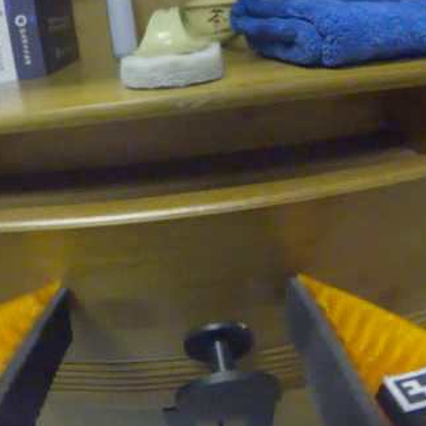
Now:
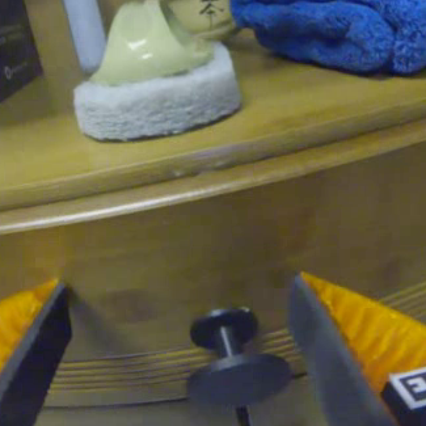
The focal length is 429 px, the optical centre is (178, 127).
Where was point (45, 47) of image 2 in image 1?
[83, 36]
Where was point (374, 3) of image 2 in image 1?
[312, 20]
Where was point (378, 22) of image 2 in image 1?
[312, 32]
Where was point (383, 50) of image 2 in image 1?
[314, 50]
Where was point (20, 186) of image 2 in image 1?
[88, 107]
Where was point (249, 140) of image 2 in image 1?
[220, 91]
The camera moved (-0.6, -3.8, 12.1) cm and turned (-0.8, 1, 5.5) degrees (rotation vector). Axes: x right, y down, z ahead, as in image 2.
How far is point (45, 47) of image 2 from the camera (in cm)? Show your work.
Match in image 1: (83, 36)
Lens distortion: too large to triangulate
Depth: about 46.5 cm
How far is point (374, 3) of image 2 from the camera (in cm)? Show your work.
Match in image 1: (312, 20)
Lens distortion: too large to triangulate
Depth: about 17.4 cm
